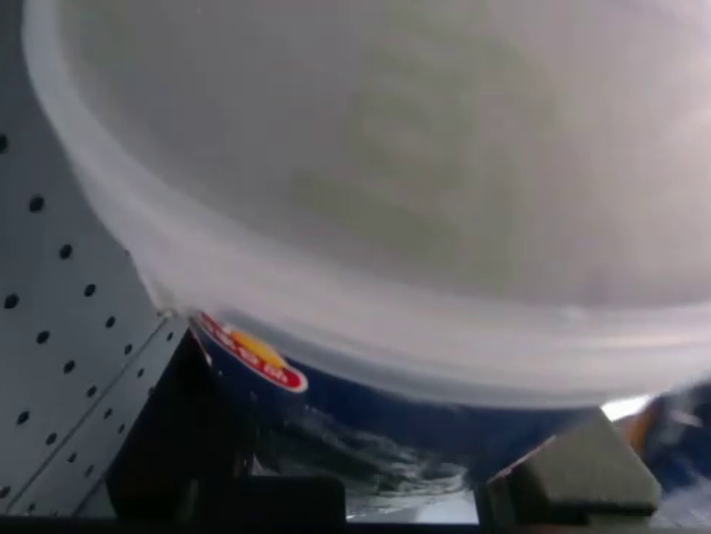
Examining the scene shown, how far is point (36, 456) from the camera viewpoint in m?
0.196

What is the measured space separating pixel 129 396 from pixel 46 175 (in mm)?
135

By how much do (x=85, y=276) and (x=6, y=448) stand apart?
74 millimetres

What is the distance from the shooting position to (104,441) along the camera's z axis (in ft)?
0.786

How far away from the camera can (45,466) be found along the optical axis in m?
0.203

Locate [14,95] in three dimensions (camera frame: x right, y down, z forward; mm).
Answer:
(-100, -50, 136)

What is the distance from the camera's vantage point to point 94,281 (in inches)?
7.48

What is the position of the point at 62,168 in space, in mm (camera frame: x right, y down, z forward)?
(-100, -34, 161)

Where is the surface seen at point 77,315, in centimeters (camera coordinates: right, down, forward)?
(-11.1, 1.9, 18.8)

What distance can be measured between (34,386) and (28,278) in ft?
0.159

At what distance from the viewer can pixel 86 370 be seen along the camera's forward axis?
20.6 cm

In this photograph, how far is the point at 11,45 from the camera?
0.131 m

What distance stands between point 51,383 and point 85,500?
92 millimetres

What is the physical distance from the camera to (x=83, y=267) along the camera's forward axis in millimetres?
182

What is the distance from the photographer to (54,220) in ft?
0.535

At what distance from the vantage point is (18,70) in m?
0.134
